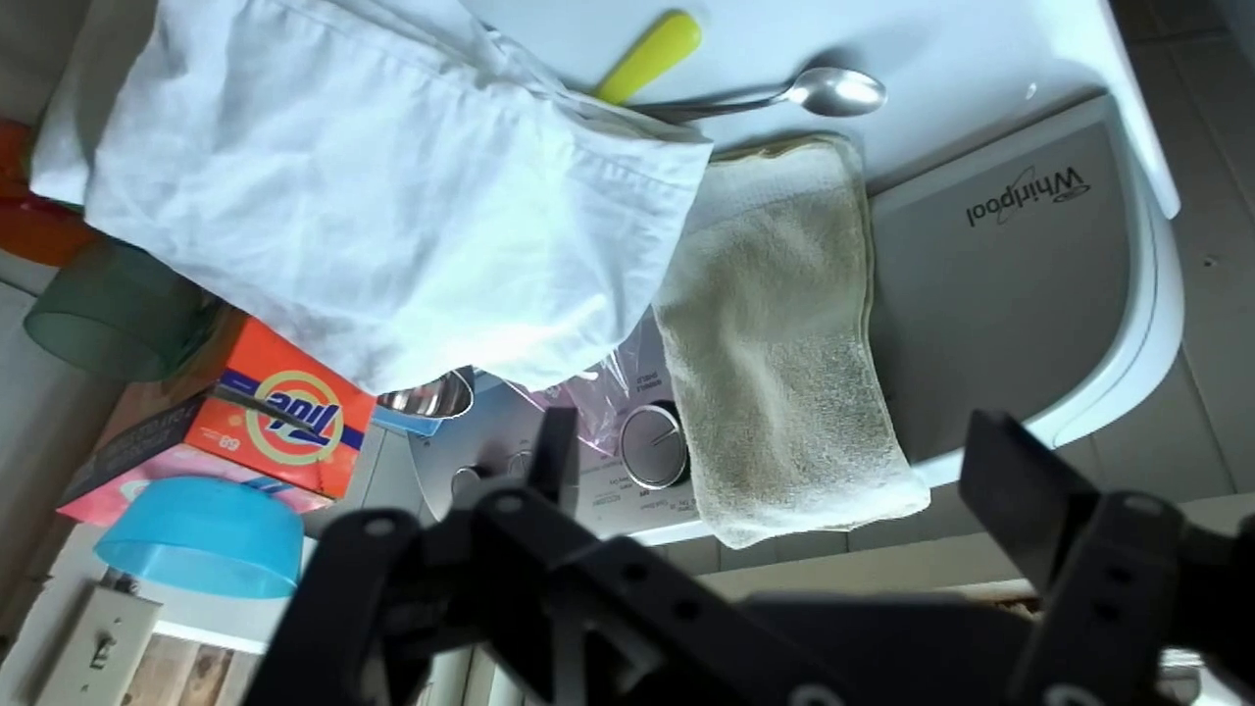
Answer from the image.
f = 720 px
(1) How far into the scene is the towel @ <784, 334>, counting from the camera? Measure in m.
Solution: 0.490
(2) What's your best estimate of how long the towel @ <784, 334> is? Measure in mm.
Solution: 269
